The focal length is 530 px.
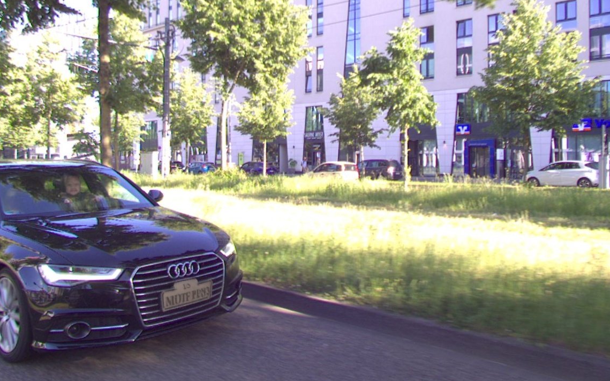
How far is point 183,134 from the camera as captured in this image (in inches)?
1815

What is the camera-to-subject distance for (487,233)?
970cm

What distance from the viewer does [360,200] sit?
16.9m

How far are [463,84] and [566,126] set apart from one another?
62.9ft

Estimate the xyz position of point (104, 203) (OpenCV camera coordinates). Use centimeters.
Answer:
(-219, 13, 591)

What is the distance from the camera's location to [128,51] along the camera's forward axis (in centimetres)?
3085

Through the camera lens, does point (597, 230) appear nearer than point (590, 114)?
Yes

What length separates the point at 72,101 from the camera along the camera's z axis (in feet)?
126

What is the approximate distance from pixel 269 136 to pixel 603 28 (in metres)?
24.7

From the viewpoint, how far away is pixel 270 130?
39637 millimetres

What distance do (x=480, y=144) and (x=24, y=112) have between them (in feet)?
113

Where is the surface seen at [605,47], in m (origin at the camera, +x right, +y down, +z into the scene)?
(22.84, -10.54, 39.52)

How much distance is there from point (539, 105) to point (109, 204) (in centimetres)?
2497

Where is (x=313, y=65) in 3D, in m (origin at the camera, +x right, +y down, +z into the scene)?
(0.92, -12.54, 54.21)

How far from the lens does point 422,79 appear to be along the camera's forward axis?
1879 cm

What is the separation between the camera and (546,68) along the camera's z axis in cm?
2532

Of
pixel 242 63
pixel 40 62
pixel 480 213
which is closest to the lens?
pixel 480 213

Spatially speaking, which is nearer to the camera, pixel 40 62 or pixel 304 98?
pixel 40 62

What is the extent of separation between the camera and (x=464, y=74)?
1710 inches

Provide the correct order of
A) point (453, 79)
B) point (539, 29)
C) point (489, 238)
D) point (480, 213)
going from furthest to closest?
point (453, 79), point (539, 29), point (480, 213), point (489, 238)

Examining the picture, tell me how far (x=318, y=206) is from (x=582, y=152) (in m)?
29.9

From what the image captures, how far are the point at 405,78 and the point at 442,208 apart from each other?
5.60 m
